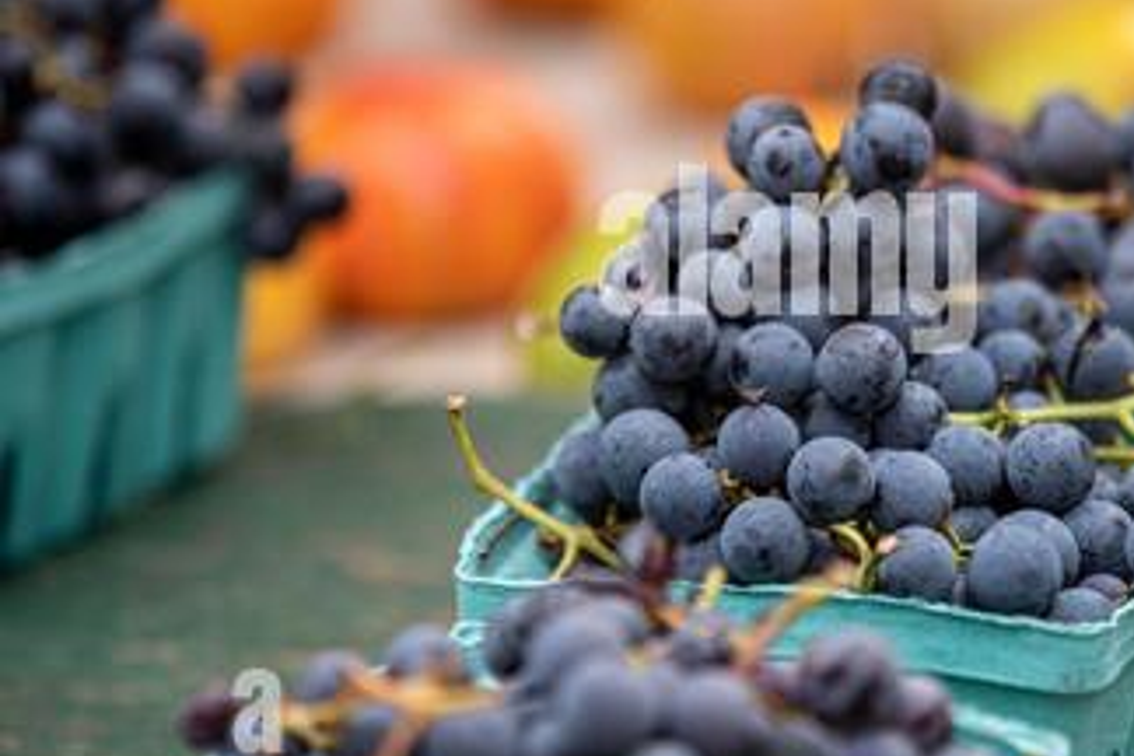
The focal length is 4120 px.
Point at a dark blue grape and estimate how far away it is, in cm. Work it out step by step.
Pixel: (603, 712)
Opposite edges: (561, 750), (642, 677)
Span in pixels = √((642 - 561)² + (750 - 677)²) = 109 px
Real span ≈ 1.7 cm
Distance from the camera = focal length × real span / span in pixels = 4120 × 1.7 / 109 = 64.3 cm
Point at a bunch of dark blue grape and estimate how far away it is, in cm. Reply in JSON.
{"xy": [603, 712], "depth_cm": 64.2}
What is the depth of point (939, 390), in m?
0.779
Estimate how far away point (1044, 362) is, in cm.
82.2
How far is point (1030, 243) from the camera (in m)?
0.887
